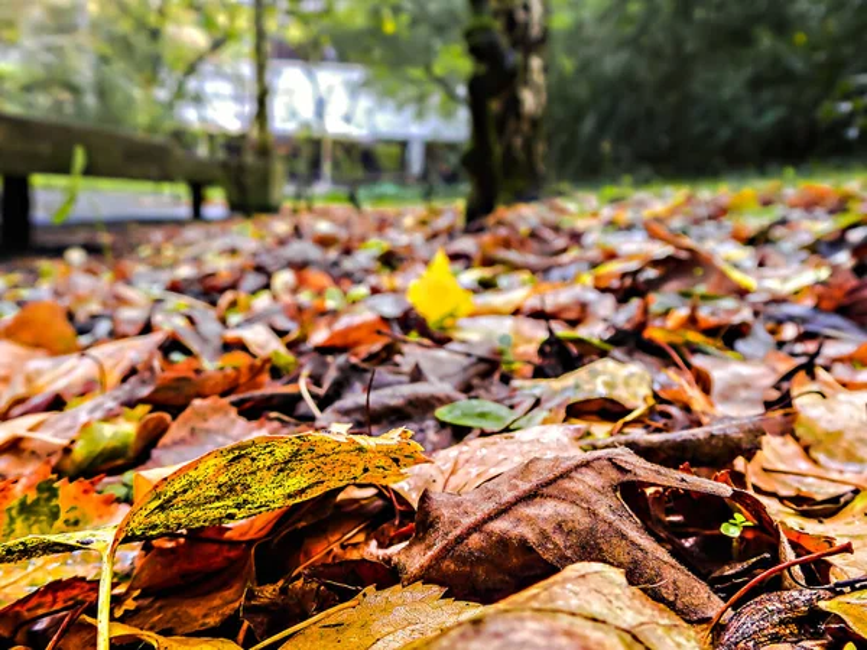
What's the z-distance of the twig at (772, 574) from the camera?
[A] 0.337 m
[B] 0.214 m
[B] 0.214 m
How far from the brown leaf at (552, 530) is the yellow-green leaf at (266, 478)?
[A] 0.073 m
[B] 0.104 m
[A] 0.073 m
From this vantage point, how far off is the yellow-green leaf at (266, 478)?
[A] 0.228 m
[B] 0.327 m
[A] 0.228 m
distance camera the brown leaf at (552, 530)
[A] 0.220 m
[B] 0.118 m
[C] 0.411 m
[A] 0.220 m
